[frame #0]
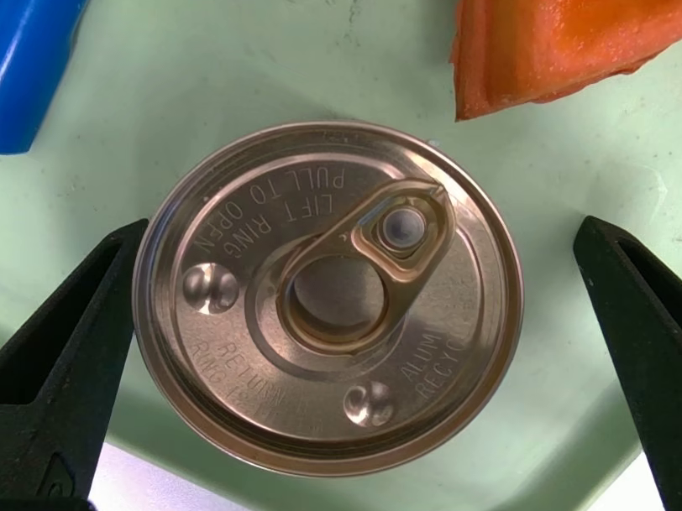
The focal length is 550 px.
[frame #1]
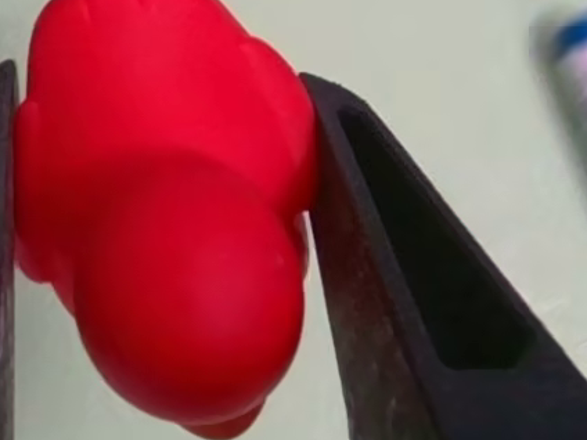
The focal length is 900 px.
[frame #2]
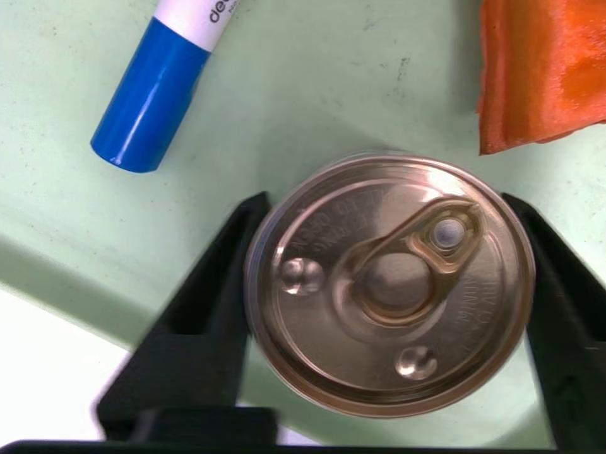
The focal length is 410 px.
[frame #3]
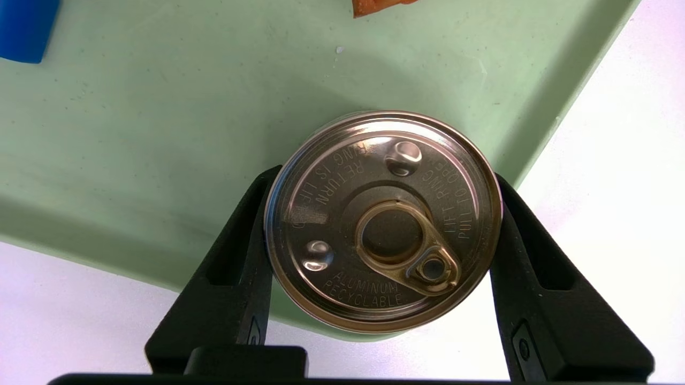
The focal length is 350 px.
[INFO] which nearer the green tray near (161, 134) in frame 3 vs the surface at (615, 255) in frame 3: The green tray near (161, 134) in frame 3.
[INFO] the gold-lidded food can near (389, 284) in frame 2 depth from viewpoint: 3.6 inches.
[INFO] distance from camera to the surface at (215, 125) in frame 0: 4.6 inches.
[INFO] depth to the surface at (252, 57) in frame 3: 4.0 inches.
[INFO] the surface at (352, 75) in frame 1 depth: 9.8 inches.
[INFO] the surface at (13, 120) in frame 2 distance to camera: 5.0 inches.
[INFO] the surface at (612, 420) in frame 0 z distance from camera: 5.5 inches.
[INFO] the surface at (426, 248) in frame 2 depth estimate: 3.5 inches.
